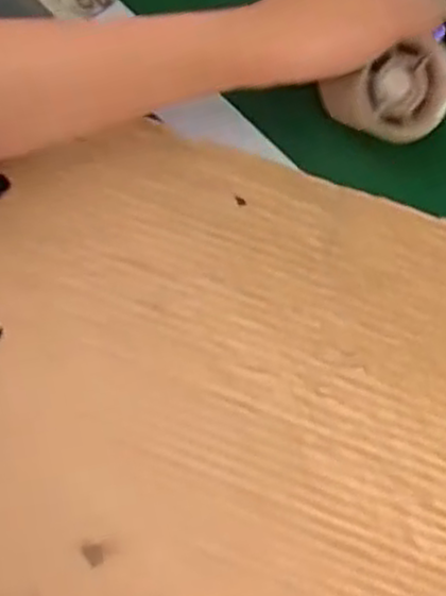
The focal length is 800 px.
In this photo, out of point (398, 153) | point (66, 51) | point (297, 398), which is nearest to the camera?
point (66, 51)

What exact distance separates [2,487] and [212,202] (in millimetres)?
181

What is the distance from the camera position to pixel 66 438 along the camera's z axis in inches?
15.89

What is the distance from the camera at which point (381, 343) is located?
424mm

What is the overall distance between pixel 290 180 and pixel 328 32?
0.309 ft

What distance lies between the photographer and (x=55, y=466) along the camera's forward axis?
399 millimetres

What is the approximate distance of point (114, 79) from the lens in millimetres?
389

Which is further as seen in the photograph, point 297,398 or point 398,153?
point 398,153

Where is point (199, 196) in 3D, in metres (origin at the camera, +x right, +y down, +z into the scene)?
(-0.013, -0.057, 0.448)

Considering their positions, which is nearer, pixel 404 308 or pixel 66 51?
pixel 66 51

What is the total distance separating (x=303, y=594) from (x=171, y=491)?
76 mm

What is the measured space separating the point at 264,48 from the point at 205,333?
0.15 m

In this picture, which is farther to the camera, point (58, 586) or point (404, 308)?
point (404, 308)

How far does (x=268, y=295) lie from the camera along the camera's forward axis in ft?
1.42

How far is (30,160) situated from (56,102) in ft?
0.23

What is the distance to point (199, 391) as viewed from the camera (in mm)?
414

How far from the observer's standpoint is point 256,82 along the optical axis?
16.43 inches

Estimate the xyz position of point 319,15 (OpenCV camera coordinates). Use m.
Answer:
(0.049, -0.144, 0.398)

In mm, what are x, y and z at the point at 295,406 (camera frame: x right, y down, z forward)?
(37, 54, 413)

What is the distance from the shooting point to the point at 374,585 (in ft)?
1.27

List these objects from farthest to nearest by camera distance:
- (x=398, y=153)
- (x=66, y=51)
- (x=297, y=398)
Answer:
(x=398, y=153) > (x=297, y=398) > (x=66, y=51)

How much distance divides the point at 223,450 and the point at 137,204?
14.0 centimetres

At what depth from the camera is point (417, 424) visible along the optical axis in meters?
0.41
